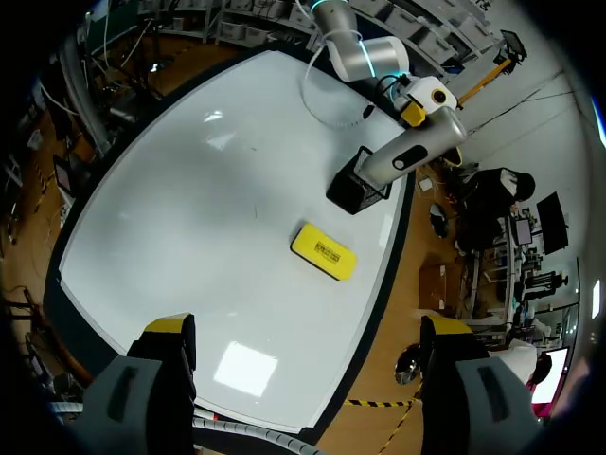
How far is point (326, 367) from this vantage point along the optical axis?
291 millimetres

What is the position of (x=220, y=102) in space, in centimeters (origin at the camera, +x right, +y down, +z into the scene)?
(-19.6, -28.8, 34.7)

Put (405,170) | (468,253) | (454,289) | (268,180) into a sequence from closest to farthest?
(405,170) < (268,180) < (454,289) < (468,253)

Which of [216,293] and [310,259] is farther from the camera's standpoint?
[310,259]

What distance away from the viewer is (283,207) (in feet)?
1.114

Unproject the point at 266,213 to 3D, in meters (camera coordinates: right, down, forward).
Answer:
(-0.068, -0.030, 0.325)

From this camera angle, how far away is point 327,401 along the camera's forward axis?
272mm

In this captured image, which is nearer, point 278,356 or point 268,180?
point 278,356

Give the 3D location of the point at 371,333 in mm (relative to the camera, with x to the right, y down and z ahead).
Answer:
(124, 198, 341)

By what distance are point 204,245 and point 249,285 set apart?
0.302 feet

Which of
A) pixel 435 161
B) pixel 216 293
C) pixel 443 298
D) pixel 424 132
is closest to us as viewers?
pixel 424 132

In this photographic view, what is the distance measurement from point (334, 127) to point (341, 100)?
0.444ft

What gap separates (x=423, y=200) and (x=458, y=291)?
94.2 centimetres

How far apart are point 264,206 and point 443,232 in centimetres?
199.9

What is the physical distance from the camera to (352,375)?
304mm

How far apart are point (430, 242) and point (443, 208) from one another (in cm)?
56.4

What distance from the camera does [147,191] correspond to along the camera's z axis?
0.256 m

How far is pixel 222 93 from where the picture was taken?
0.355 m

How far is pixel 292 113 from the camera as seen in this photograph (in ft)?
1.328

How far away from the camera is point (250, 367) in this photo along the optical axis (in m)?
0.251

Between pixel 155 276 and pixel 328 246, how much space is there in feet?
0.928

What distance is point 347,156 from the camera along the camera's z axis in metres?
0.425

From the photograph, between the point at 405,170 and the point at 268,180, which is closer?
the point at 405,170
